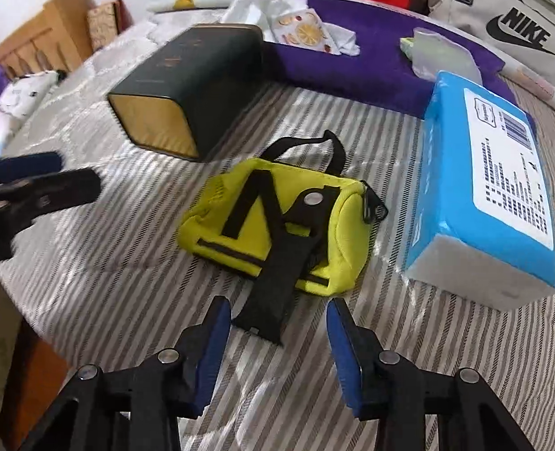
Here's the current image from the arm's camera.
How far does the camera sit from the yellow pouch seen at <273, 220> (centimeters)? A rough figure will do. Approx. 16 cm.
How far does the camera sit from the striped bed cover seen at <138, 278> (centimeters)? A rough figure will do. Approx. 16 cm.
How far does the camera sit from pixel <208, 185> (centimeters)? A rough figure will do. Approx. 17 cm.
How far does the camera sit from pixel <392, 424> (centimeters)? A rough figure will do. Approx. 5 cm.
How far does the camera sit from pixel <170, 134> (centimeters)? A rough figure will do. Approx. 18 cm.
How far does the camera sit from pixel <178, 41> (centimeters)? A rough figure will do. Approx. 19 cm.
